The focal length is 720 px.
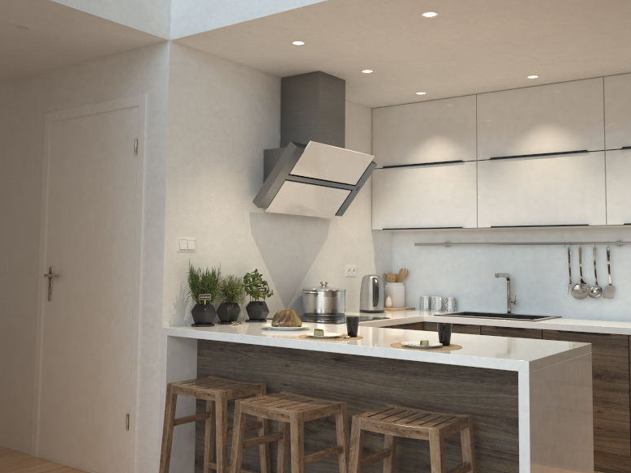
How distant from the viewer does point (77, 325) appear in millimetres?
4260

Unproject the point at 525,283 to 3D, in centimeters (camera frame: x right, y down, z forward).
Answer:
(149, 33, 512)

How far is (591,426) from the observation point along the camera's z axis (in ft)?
10.7

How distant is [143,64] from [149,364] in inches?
65.2

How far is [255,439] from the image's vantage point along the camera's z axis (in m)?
3.23

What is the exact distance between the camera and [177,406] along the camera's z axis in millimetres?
3856

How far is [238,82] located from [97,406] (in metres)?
2.05

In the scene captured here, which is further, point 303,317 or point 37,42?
point 303,317

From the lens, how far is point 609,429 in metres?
4.20

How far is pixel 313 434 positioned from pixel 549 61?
2.52 m

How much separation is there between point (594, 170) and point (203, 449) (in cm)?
291

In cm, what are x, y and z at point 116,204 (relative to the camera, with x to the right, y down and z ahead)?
(-113, -19, 409)

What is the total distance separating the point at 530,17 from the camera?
3.46 meters

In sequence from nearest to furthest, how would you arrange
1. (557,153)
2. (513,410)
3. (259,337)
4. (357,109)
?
1. (513,410)
2. (259,337)
3. (557,153)
4. (357,109)

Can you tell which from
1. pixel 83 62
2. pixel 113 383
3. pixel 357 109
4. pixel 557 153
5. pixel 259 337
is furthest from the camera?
pixel 357 109

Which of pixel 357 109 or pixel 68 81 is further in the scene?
pixel 357 109

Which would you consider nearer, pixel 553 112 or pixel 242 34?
pixel 242 34

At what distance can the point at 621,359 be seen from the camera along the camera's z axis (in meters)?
4.18

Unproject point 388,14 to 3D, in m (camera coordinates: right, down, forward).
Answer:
(0.35, -1.07, 3.43)

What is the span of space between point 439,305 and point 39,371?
280 cm

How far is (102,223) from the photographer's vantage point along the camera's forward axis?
416 cm

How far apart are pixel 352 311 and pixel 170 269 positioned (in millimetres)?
1717

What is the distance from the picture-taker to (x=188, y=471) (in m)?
3.92
